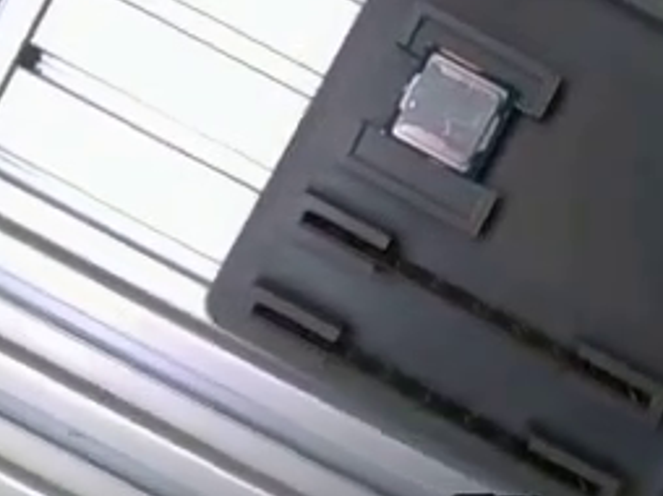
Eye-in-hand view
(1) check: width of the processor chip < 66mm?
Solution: yes
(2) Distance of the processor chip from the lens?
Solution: roughly 358mm
